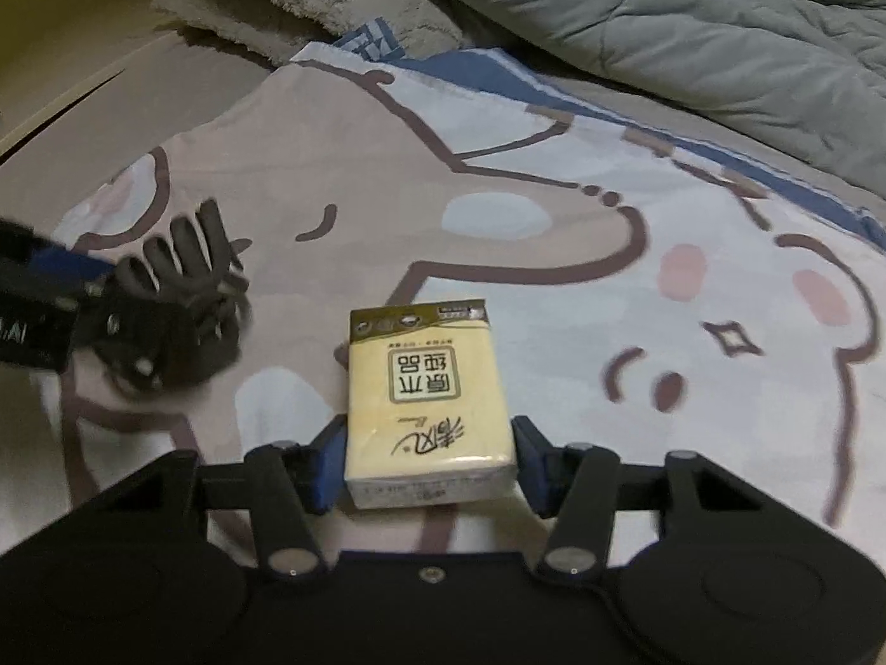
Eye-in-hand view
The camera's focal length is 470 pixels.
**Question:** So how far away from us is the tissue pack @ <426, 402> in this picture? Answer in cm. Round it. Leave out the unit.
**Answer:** 13

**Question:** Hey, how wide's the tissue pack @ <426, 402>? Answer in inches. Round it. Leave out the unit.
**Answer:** 2

